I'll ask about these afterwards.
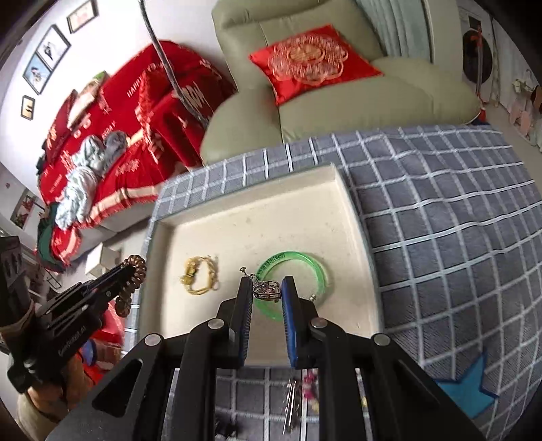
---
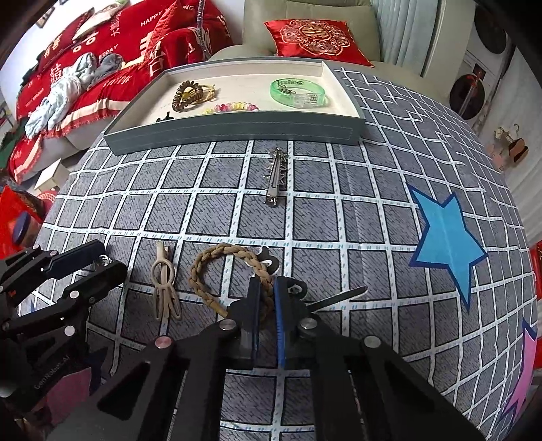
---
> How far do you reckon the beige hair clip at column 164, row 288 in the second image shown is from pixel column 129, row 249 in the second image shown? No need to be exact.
About 5 centimeters
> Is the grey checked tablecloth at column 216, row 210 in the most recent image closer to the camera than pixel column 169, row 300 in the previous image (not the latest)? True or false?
True
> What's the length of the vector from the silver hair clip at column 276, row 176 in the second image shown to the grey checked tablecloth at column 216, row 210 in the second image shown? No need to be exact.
About 5 centimeters
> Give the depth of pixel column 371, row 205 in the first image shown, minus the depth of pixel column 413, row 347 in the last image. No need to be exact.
12 centimeters
